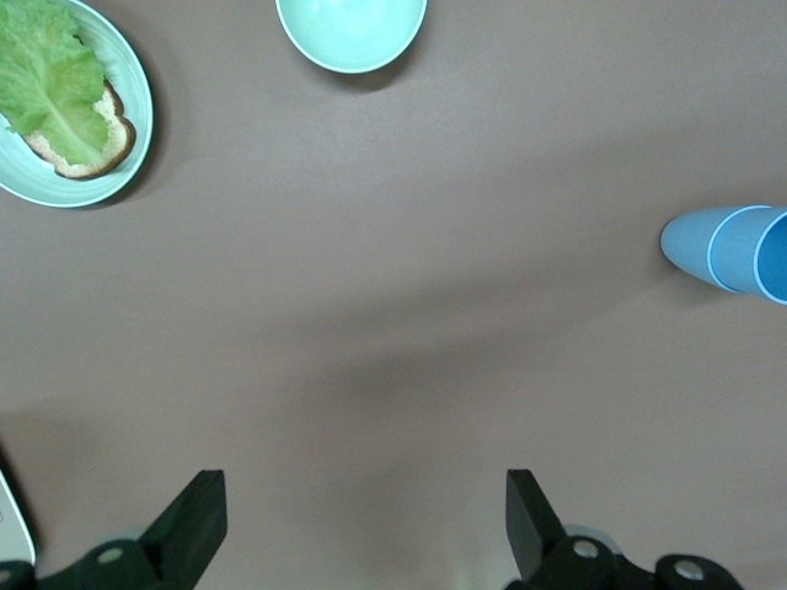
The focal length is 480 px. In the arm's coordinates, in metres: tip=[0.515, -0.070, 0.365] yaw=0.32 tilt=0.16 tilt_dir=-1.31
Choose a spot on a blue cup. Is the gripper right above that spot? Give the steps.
Blue cup: at (750, 245)
Going straight down, the gripper lands at: (390, 273)
Error right in the picture ~ 0.292 m
Error up in the picture ~ 0.044 m
Picture right, in the arm's axes = (cos(yaw), sin(yaw)) = (cos(0.32), sin(0.32)) = (0.949, 0.315)
Picture up, in the arm's axes = (-sin(yaw), cos(yaw)) = (-0.315, 0.949)
Move = error right * picture right + error up * picture up = 0.292 * (0.949, 0.315) + 0.044 * (-0.315, 0.949) = (0.263, 0.134) m
New position = tip + move = (0.515, -0.070) + (0.263, 0.134) = (0.778, 0.064) m
Distance to move = sqrt(0.263**2 + 0.134**2) = 0.295 m
Lined up (within 0.02 m)? 0.295 >= 0.02, so no
